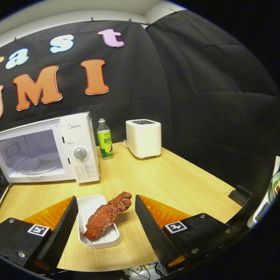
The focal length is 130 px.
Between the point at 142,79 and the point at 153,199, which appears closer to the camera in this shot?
the point at 153,199

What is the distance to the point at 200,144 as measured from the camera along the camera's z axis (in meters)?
0.801

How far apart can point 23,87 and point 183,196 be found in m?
1.065

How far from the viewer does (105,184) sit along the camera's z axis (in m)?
0.368

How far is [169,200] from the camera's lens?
0.950 feet

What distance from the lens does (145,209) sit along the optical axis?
0.112 metres

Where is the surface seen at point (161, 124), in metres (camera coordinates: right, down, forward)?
(0.170, -0.131, 0.941)

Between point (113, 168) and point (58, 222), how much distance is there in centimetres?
42.3

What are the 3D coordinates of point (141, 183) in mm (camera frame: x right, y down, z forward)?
(11, 155, 380)

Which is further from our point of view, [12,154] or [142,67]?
[142,67]

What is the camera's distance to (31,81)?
49.1cm

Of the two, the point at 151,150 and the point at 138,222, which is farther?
the point at 151,150

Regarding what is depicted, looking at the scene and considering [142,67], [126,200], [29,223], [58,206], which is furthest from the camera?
[142,67]

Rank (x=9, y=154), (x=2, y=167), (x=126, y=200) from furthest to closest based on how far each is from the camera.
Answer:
(x=9, y=154) → (x=2, y=167) → (x=126, y=200)

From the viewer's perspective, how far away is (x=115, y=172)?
44.7cm

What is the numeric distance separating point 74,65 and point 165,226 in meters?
0.929

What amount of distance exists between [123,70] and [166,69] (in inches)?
14.37

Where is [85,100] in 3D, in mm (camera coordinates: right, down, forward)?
(-332, -294, 701)

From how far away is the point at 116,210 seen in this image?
0.595ft

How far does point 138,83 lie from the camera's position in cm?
80.1

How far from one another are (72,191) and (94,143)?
198 mm

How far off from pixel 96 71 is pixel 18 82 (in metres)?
0.573

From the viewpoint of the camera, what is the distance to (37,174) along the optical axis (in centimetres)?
32.1
